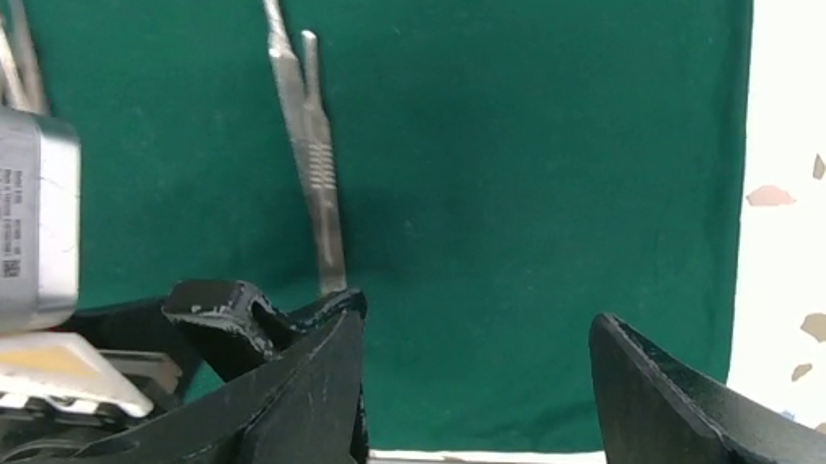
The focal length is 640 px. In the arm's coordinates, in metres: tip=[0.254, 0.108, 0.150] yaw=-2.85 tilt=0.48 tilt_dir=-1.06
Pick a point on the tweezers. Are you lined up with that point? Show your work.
Tweezers: pixel (298, 87)
Where the gripper would land: (514, 167)
Error right in the image: about -0.090 m
Error up in the image: about 0.033 m
Image right, in the arm's axes = (cos(yaw), sin(yaw)) = (cos(-2.85), sin(-2.85)) = (-0.958, -0.287)
Image up, in the arm's axes = (-sin(yaw), cos(yaw)) = (0.287, -0.958)
Move = error right * image right + error up * image up = -0.090 * (-0.958, -0.287) + 0.033 * (0.287, -0.958) = (0.096, -0.006) m
Goal = tip + move = (0.254, 0.108) + (0.096, -0.006) = (0.350, 0.102) m
Distance to move = sqrt(0.096^2 + (-0.006)^2) = 0.096 m
Lined up (within 0.02 m)? 0.096 >= 0.02, so no
